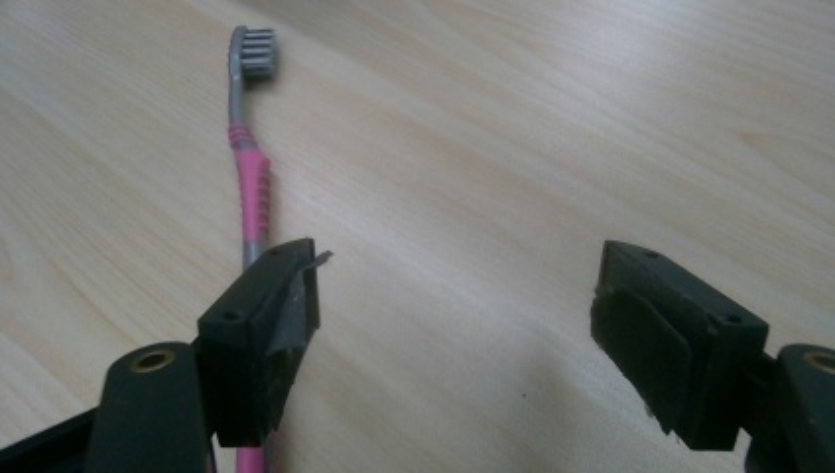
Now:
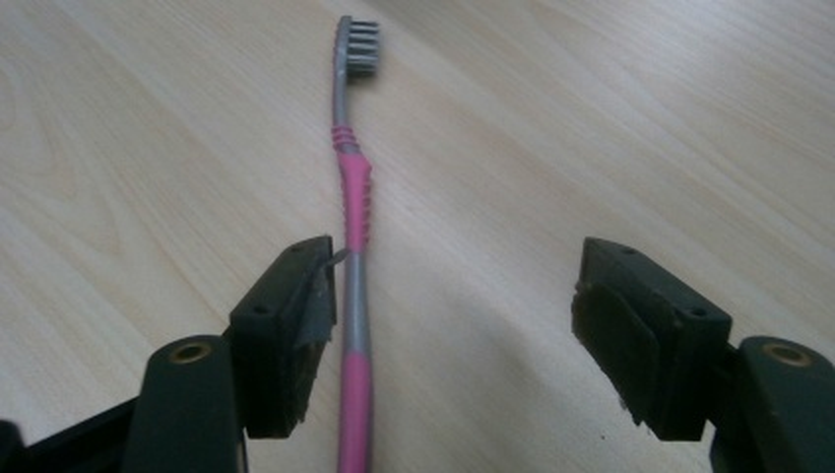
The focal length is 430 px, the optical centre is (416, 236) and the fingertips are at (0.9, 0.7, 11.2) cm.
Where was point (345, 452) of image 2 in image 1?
[242, 468]
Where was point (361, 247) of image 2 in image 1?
[259, 236]
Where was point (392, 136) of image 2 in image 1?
[293, 132]
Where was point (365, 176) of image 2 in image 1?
[262, 169]
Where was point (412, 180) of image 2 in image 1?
[314, 169]
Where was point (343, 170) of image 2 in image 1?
[239, 166]
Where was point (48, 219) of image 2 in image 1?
out of view
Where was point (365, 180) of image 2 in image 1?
[262, 172]
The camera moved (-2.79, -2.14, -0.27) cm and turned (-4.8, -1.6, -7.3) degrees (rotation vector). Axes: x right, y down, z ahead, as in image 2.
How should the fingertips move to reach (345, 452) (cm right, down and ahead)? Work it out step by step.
Match in image 1: (242, 468)
Lens distortion: small
With the camera's turn undone = (242, 468) rotated by (4.8, 1.6, 7.3) degrees = (238, 400)
Parallax in x = 238 - 345 = -107 px
Pixels from centre = 238 - 416 = -178 px
Depth = (focal length * move right - pixels from centre * move ahead) / parallax = (430 * (-2.79) - (-178) * (-0.27)) / (-107) = (-1199.7 - 48.06) / (-107) = -1247.76 / (-107) = 11.7 cm
Right of the camera = (x - centre x) * depth / focal length = (345 - 416) * 11.7 / 430 = -1.9 cm
Down from the camera = (y - centre y) * depth / focal length = (452 - 236) * 11.7 / 430 = 5.9 cm
Offset = (right, down, depth) - fingertips = (-1.9, 5.9, 11.7) - (0.9, 0.7, 11.2) = (-2.8, 5.2, 0.5) cm
Would the fingertips close on that exact spot? no
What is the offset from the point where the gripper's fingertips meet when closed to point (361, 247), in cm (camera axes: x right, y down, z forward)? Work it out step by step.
Match in image 1: (259, 236)
Lens distortion: small
With the camera's turn undone = (259, 236) rotated by (4.8, 1.6, 7.3) degrees = (275, 181)
Parallax in x = 275 - 361 = -86 px
Pixels from centre = 275 - 416 = -141 px
Depth = (focal length * move right - pixels from centre * move ahead) / parallax = (430 * (-2.79) - (-141) * (-0.27)) / (-86) = (-1199.7 - 38.07) / (-86) = -1237.77 / (-86) = 14.4 cm
Right of the camera = (x - centre x) * depth / focal length = (361 - 416) * 14.4 / 430 = -1.8 cm
Down from the camera = (y - centre y) * depth / focal length = (247 - 236) * 14.4 / 430 = 0.4 cm
Offset = (right, down, depth) - fingertips = (-1.8, 0.4, 14.4) - (0.9, 0.7, 11.2) = (-2.7, -0.3, 3.2) cm
Would the fingertips close on that exact spot? no
